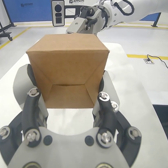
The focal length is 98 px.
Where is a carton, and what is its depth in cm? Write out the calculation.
Location: (67, 61)
Edges: (33, 70), (103, 70)
Size in pixels = 103 - 33 = 70 px
True size ≈ 7.3 cm
Distance from the camera = focal length * true size / size in pixels = 98 * 7.3 / 70 = 10.2 cm
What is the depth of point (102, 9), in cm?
24.5
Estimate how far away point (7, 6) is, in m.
2.933
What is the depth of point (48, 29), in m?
2.872
